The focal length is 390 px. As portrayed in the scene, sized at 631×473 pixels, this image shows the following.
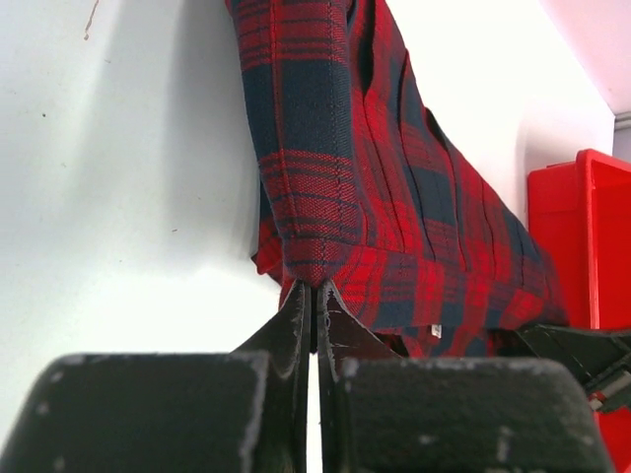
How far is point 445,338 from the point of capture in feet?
1.167

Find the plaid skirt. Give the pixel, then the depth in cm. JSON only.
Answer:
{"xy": [345, 168], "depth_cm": 15.4}

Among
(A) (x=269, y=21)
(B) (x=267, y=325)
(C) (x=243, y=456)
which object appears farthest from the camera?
(A) (x=269, y=21)

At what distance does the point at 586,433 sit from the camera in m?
0.031

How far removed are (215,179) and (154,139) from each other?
0.042 metres

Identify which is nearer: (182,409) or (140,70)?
(182,409)

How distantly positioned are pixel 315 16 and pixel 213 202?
0.125 meters

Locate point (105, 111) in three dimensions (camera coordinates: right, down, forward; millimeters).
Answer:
(-113, -69, 212)

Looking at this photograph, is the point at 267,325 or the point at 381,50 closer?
the point at 267,325

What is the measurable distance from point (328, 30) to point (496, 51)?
41.3cm

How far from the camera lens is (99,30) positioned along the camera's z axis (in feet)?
0.693

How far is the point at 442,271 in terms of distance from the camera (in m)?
0.316

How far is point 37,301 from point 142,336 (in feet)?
0.176

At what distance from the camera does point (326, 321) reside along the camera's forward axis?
9.9cm

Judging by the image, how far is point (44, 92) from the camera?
0.643 ft

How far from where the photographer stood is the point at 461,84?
1.405 feet

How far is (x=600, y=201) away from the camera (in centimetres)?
66.6

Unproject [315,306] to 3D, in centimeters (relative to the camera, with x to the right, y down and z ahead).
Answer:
(0.0, 2.0, 11.4)
